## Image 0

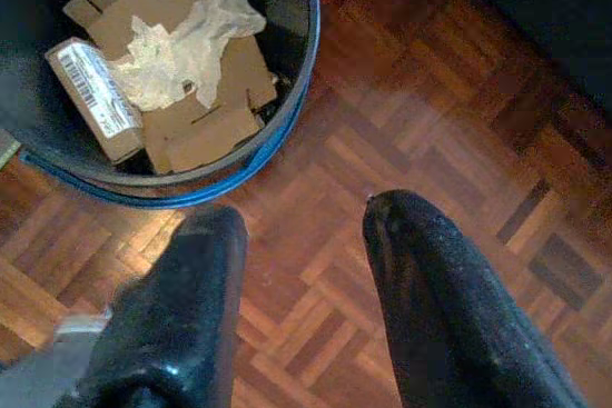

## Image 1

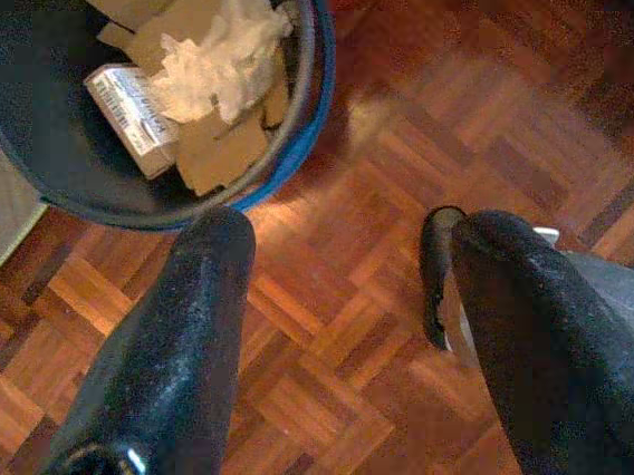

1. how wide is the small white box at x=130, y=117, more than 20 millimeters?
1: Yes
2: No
1
